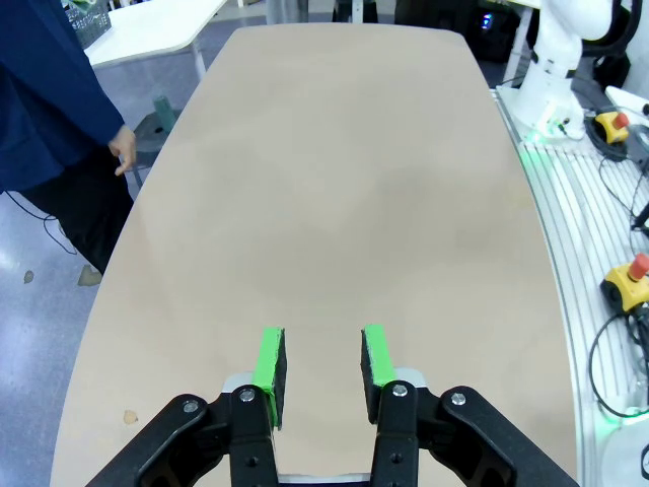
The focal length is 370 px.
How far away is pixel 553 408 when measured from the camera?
324mm

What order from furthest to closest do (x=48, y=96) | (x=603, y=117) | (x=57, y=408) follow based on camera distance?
(x=57, y=408)
(x=603, y=117)
(x=48, y=96)

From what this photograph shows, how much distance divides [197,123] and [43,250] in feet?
5.325

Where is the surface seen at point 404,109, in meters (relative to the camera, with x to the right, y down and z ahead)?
(0.143, -0.248, 0.604)

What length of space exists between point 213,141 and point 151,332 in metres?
0.331

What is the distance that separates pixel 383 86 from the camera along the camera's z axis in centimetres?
64.7

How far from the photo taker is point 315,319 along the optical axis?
1.313ft

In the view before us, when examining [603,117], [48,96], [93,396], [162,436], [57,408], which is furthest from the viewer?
[57,408]

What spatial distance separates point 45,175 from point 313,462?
714mm

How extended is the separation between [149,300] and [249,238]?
0.494 ft

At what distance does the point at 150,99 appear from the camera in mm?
2247

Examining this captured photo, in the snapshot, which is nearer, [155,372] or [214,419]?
[214,419]

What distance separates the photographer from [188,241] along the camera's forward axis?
465mm

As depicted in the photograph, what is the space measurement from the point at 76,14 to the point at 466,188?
4.411ft

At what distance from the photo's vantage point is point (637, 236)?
1.974 ft

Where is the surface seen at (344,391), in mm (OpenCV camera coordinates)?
(22, 143, 355)

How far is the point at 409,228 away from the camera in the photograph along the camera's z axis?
0.463 m

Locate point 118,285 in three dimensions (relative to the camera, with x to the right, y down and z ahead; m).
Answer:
(-0.269, 0.046, 0.432)

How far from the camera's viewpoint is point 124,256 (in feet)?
1.503

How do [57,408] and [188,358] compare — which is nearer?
[188,358]

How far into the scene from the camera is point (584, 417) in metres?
0.428

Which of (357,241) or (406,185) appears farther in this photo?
(406,185)

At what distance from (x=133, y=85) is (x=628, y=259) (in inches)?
121.43
